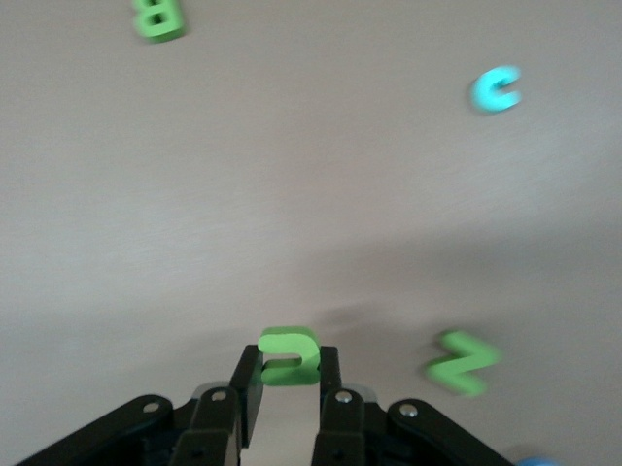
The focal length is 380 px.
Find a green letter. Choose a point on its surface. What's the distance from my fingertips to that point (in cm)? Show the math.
Where the fingertips would meet: at (290, 379), depth ≈ 16.4 cm
Green letter: at (158, 21), depth ≈ 22.6 cm
Ahead = object depth - fingertip depth = 22.6 - 16.4 = 6.2 cm
Right of the fingertips ≈ -8.4 cm
Down from the fingertips ≈ -19.3 cm
Distance = √(ahead² + right² + down²) = √(6.2² + (-8.4)² + (-19.3)²) = 21.9 cm
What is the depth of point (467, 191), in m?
0.23
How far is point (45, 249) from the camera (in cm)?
22.6
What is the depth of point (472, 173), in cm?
22.5
